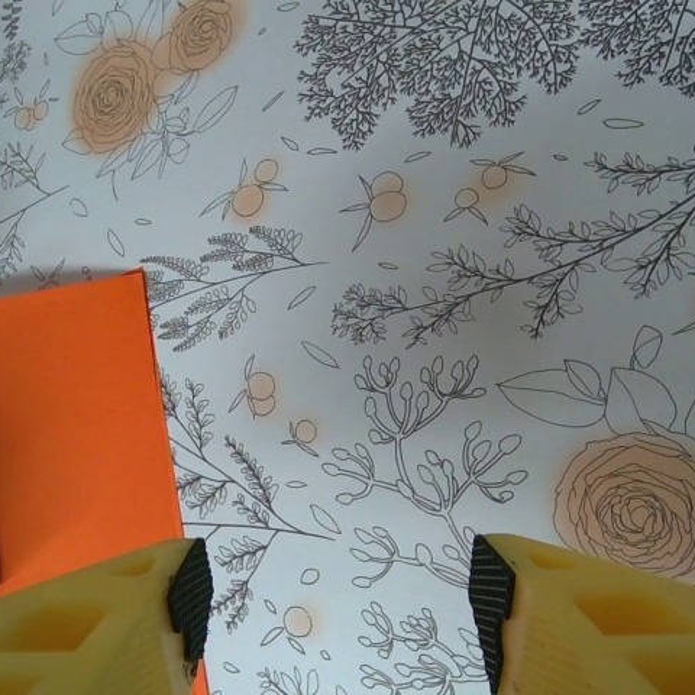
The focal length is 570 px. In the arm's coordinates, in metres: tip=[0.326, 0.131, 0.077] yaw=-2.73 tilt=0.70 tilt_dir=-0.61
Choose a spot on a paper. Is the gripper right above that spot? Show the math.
Paper: at (49, 420)
Where the gripper would land: (436, 510)
Gap right in the image ≈ -0.130 m
Gap up in the image ≈ 0.027 m
Image right, in the arm's axes = (cos(yaw), sin(yaw)) = (cos(-2.73), sin(-2.73)) = (-0.916, -0.400)
Image up, in the arm's axes = (-sin(yaw), cos(yaw)) = (0.400, -0.916)
Move = gap right × image right + gap up × image up = -0.130 × (-0.916, -0.400) + 0.027 × (0.400, -0.916) = (0.130, 0.027) m
Target = tip + move = (0.326, 0.131) + (0.130, 0.027) = (0.456, 0.158) m
Distance to move = √(0.130² + 0.027²) = 0.133 m
Lined up (within 0.02 m)? 0.133 ≥ 0.02, so no
